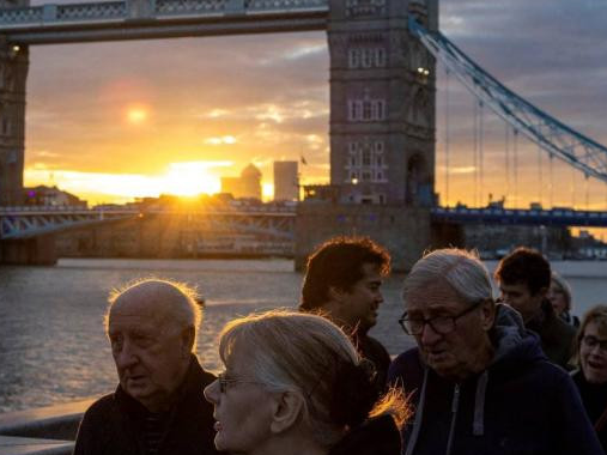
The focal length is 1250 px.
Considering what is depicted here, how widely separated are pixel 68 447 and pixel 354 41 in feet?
184

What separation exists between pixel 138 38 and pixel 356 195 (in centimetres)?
1396

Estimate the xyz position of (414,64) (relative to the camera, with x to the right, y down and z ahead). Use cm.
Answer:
(529, -780, 5966)

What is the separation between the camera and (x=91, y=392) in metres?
17.2

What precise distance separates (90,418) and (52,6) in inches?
2528

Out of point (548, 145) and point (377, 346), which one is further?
point (548, 145)

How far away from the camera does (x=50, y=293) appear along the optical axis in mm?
39895

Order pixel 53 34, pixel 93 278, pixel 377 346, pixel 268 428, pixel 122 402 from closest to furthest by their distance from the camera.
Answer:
pixel 268 428 < pixel 122 402 < pixel 377 346 < pixel 93 278 < pixel 53 34

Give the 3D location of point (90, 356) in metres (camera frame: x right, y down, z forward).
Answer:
(-3.71, 2.24, 21.59)

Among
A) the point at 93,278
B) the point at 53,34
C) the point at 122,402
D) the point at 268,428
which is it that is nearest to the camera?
the point at 268,428

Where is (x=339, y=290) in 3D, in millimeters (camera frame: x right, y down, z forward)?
(98, 172, 3441)

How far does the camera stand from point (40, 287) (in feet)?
143

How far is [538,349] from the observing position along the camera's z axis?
8.73 ft

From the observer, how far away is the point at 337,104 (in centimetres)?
5936

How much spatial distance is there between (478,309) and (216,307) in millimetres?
30461

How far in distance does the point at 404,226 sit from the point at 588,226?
805 centimetres

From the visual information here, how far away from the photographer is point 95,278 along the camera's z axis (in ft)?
179

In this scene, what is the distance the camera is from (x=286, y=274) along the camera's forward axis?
5794cm

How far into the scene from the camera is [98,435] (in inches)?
105

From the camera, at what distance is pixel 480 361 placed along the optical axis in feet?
8.55

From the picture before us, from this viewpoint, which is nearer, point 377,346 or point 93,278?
point 377,346

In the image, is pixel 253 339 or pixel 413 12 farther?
pixel 413 12

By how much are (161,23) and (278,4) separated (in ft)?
18.6
